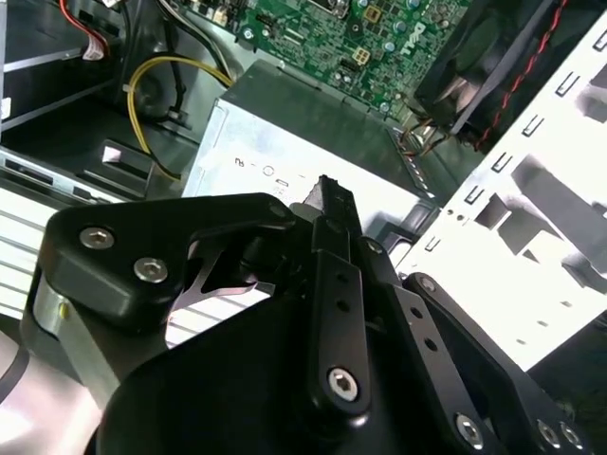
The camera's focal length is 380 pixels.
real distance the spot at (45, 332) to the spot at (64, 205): 0.17 meters
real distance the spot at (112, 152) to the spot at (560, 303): 0.52 meters
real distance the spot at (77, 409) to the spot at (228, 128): 0.39 meters
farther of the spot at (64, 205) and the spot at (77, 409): the spot at (77, 409)
